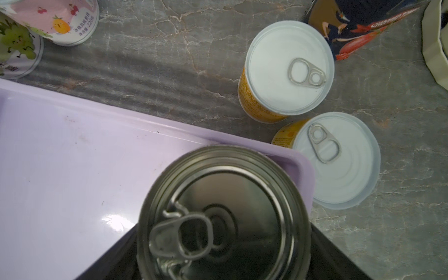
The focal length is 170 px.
* **measured depth of the spot at pixel 205,113:** 19.7 cm
* **line length the spot at pixel 205,113 to the spot at pixel 115,174:** 12.2 cm
* **3D distance between the spot at pixel 117,269 and the spot at pixel 107,215:** 15.5 cm
* **deeper of the spot at pixel 347,7 and the spot at pixel 377,100:** the spot at pixel 377,100
* **deeper object, the spot at pixel 337,166 vs the spot at pixel 115,174:** the spot at pixel 115,174
* **estimated depth of the spot at pixel 107,215:** 19.0 cm
* **the spot at pixel 117,269 z distance from camera:** 6.9 cm
